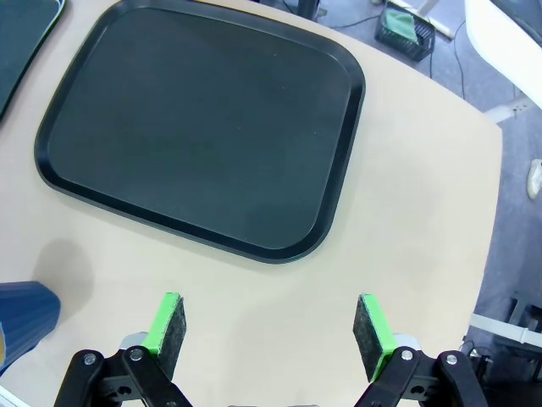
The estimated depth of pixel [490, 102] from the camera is 5 feet.
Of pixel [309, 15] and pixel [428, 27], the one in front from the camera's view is pixel [309, 15].
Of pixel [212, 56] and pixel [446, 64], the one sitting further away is pixel [446, 64].
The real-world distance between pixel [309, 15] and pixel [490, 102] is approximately 4 feet.
